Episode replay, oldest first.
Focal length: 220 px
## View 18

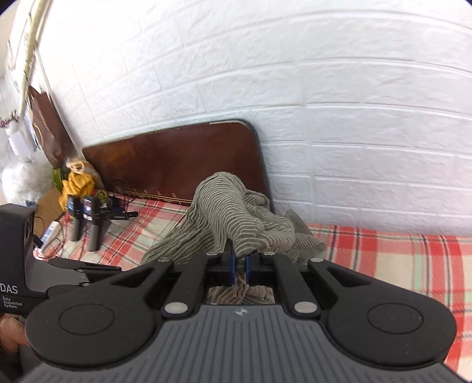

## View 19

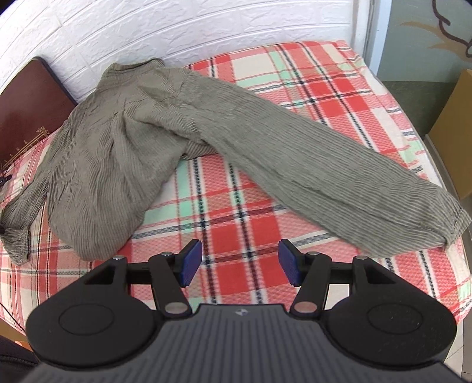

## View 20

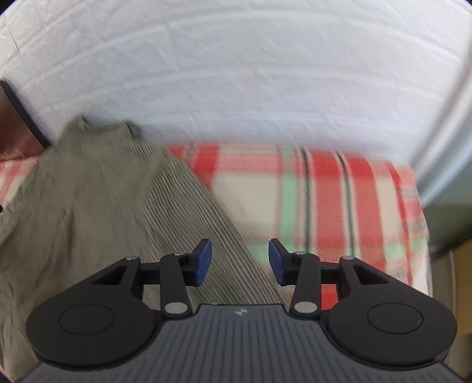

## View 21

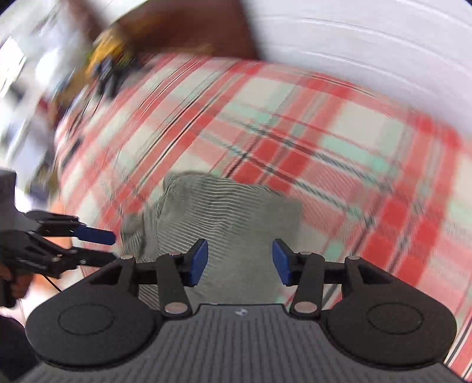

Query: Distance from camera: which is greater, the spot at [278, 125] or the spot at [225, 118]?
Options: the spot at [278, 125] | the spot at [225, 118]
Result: the spot at [225, 118]
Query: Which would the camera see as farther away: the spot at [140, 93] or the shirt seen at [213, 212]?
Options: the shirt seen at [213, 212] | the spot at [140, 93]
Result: the spot at [140, 93]
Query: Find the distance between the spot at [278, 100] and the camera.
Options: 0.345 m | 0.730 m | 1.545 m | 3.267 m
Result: 0.345 m
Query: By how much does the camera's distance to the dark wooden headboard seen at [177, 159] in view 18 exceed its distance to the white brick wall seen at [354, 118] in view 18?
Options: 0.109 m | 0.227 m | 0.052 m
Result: 0.227 m
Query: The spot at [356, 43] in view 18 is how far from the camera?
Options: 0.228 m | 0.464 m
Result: 0.228 m
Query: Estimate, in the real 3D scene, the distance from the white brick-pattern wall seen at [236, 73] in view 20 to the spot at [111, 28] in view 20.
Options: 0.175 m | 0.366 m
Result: 0.175 m
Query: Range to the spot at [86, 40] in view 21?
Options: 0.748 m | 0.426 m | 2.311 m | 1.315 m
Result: 0.748 m
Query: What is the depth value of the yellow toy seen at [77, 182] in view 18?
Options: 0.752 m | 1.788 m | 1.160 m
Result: 0.752 m
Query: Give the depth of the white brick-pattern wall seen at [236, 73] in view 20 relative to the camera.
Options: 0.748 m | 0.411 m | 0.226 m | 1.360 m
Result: 0.226 m
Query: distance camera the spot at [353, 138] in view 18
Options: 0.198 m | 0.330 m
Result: 0.330 m
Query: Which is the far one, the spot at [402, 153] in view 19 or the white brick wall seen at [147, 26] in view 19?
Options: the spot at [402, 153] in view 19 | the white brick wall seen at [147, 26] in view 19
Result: the white brick wall seen at [147, 26] in view 19
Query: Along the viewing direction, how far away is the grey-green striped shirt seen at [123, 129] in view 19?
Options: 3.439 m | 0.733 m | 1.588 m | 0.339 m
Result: 0.339 m
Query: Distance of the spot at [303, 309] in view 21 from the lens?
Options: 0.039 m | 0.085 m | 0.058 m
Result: 0.058 m
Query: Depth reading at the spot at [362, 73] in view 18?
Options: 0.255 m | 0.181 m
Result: 0.255 m
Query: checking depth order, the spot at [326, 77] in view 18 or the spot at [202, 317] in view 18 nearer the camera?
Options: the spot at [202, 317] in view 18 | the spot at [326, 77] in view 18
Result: the spot at [202, 317] in view 18
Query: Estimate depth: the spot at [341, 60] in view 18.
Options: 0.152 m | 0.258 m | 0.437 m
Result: 0.258 m
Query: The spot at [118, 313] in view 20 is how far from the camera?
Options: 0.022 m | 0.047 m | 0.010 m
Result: 0.047 m
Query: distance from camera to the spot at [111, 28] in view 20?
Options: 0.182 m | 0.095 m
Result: 0.182 m
